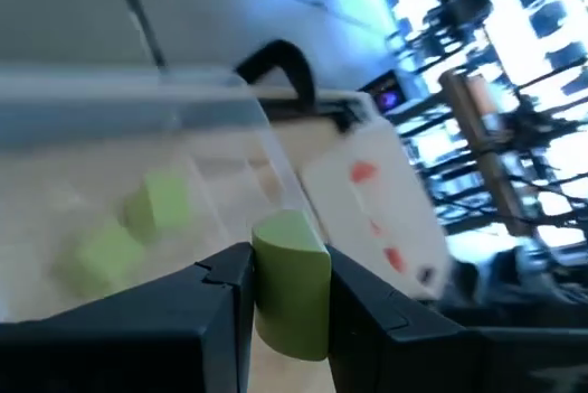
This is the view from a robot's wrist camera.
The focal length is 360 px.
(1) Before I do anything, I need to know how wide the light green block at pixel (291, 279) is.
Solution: 1.8 cm
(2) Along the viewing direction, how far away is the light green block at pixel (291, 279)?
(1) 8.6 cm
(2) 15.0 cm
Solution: 1
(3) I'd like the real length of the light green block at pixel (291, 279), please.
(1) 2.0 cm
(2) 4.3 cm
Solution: 2
